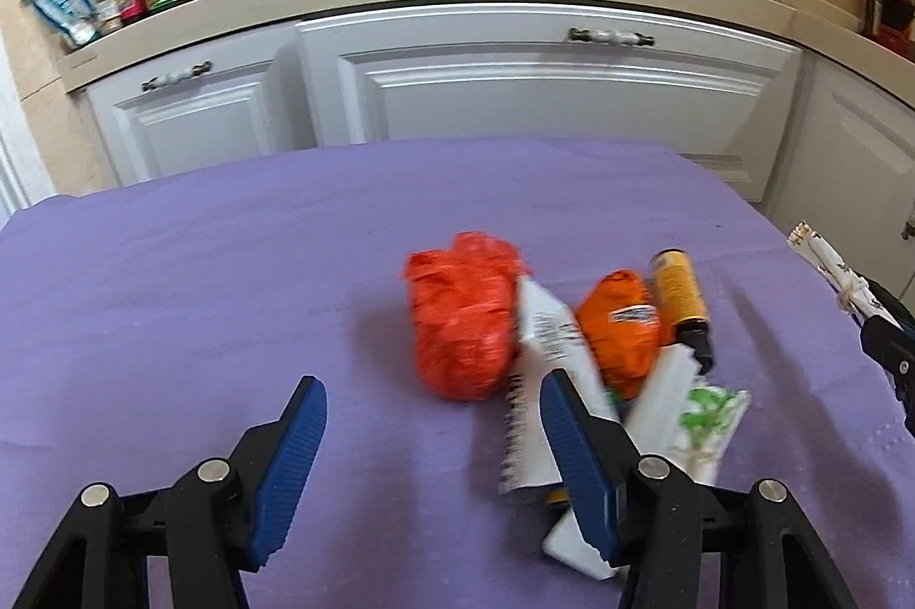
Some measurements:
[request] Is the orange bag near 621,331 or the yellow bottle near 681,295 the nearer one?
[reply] The orange bag
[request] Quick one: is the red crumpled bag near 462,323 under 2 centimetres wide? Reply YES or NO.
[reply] NO
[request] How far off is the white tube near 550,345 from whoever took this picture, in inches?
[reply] 6.2 inches
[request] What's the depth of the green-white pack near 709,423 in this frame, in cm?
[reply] 13.0 centimetres
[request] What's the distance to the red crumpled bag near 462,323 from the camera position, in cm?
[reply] 16.0 centimetres
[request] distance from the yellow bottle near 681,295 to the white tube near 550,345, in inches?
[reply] 3.3 inches
